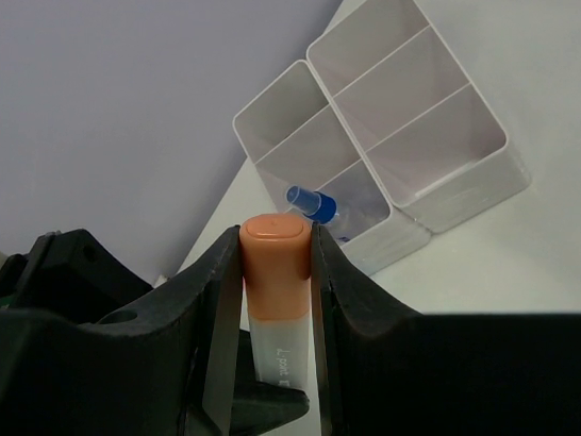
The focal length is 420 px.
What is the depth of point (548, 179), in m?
0.323
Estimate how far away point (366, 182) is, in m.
0.351
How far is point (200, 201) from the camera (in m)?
0.619
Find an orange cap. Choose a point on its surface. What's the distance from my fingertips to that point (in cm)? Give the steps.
Where the fingertips would meet: pixel (277, 238), depth ≈ 14.9 cm
Orange cap: pixel (275, 239), depth ≈ 13.3 cm
Ahead = object depth - fingertip depth = 13.3 - 14.9 = -1.6 cm
Right of the fingertips ≈ 0.0 cm
Down from the fingertips ≈ -0.2 cm
Total distance = √(ahead² + right² + down²) = √((-1.6)² + 0.0² + (-0.2)²) = 1.6 cm
